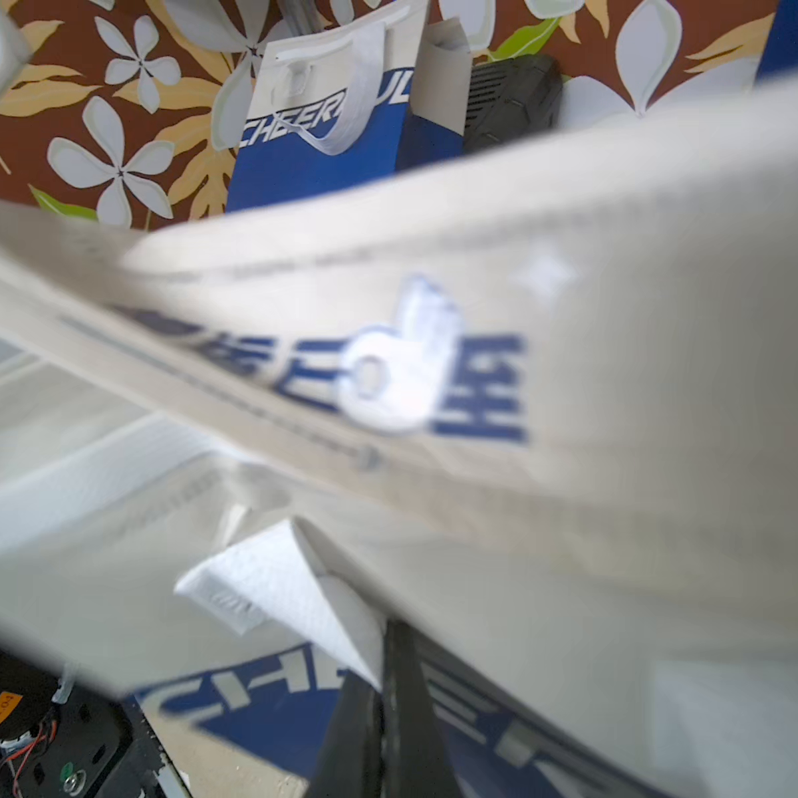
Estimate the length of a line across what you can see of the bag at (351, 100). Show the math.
Actual size ≈ 23.1 cm
Opposite edges: (243, 132), (471, 65)
Size in the image = √((471 - 243)² + (132 - 65)²) = 238 px
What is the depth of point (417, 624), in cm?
9.8
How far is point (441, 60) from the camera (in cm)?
42.1
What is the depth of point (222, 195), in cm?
68.0
